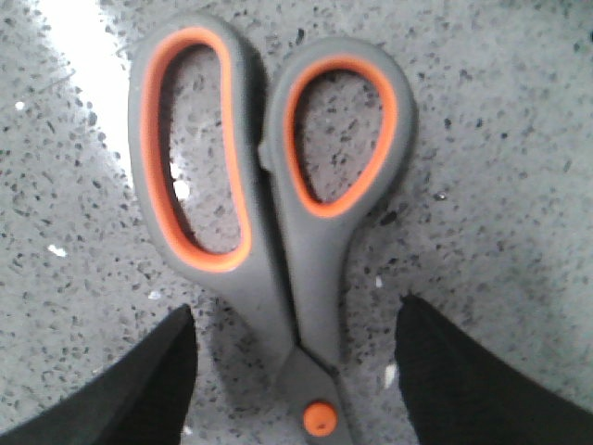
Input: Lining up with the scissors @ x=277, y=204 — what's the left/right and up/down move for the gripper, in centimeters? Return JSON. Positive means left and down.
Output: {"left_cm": 0.7, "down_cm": -2.8}
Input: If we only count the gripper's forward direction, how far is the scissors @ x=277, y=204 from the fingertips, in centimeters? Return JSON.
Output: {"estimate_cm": 2.2}
